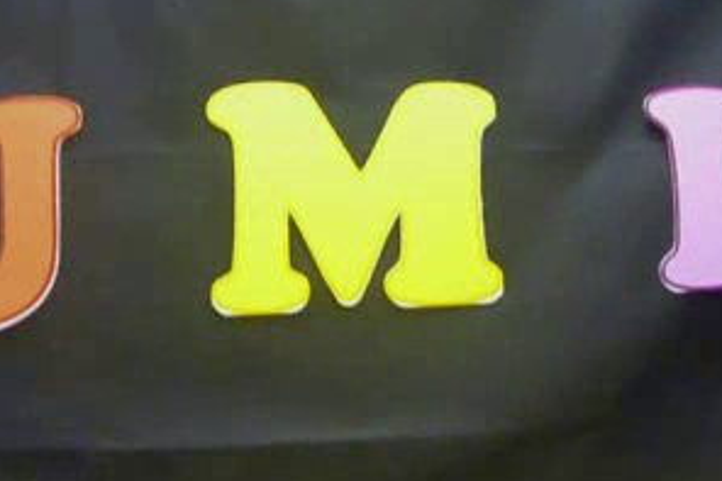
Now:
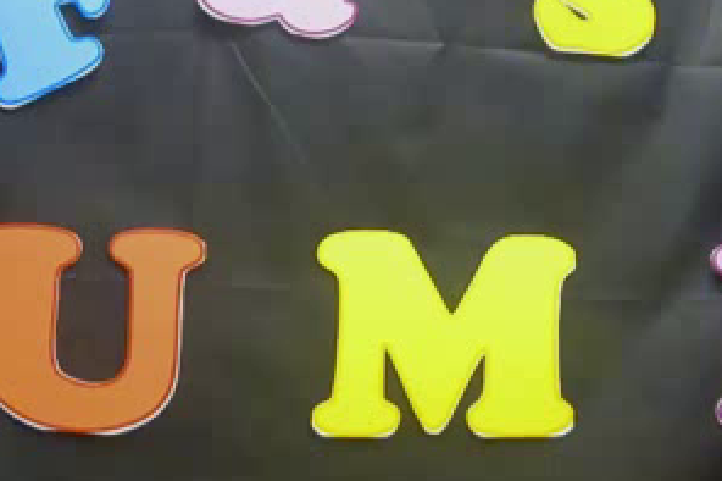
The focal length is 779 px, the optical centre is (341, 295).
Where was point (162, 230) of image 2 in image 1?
[32, 97]
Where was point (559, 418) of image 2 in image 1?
[487, 283]
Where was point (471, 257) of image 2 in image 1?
[380, 108]
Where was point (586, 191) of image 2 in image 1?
[504, 35]
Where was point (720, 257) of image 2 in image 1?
[654, 106]
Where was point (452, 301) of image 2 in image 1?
[360, 157]
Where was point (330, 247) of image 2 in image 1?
[221, 103]
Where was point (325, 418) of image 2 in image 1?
[226, 295]
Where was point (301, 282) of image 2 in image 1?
[190, 143]
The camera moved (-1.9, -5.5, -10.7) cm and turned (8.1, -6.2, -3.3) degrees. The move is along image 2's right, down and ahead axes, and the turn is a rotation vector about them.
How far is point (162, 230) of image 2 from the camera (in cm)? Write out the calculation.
Match in image 1: (32, 97)
Lens distortion: too large to triangulate
Depth by eye ≈ 96.9 cm
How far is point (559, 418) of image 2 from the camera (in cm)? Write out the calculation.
Match in image 1: (487, 283)
Lens distortion: too large to triangulate
Depth by eye ≈ 97.6 cm
